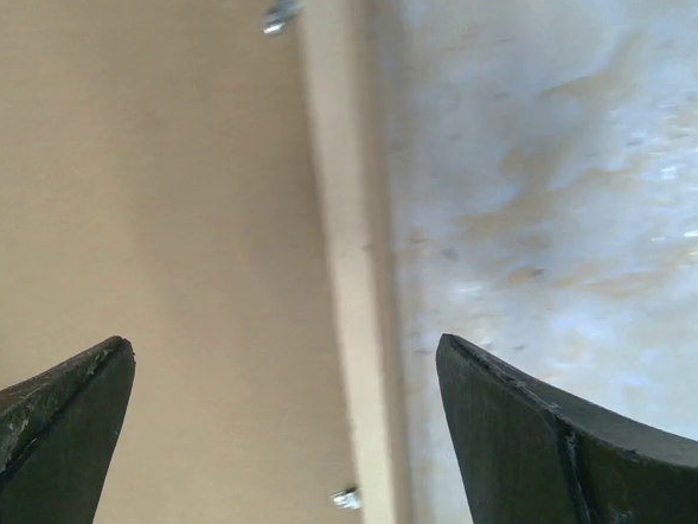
<question>Taking the surface at column 510, row 208 as the reference, how far behind it is the surface at column 392, row 454 in depth (metres)?</question>
<answer>0.046</answer>
<question>The surface at column 504, row 51 and the surface at column 61, row 225: which of them is farther from the lens?</question>
<answer>surface at column 61, row 225</answer>
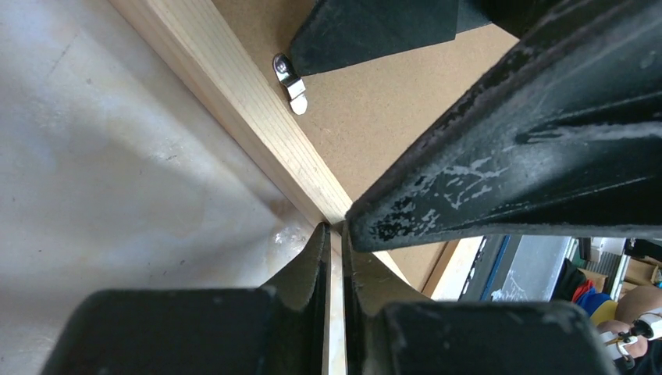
<question>Taking the surface at column 453, row 172 as the reference, how far behind it is the surface at column 119, row 287 in depth (metres)?</question>
<answer>0.050</answer>
<question>The surface at column 303, row 146 and the surface at column 57, row 184: which of them is farther from the lens?</question>
<answer>surface at column 303, row 146</answer>
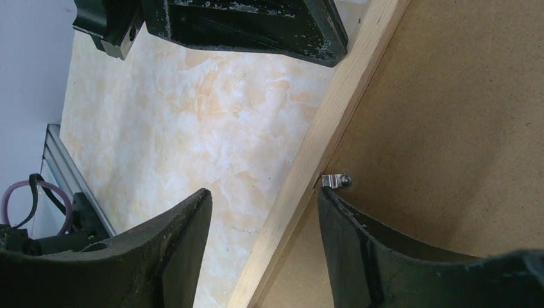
<question>Taking the surface at column 340, row 77 as the reference, how far behind it is the surface at column 271, row 82 in depth (metres)?</question>
<answer>0.053</answer>
<question>The surface at column 486, row 22 and the surface at column 228, row 227: which of them is farther from the lens?</question>
<answer>surface at column 228, row 227</answer>
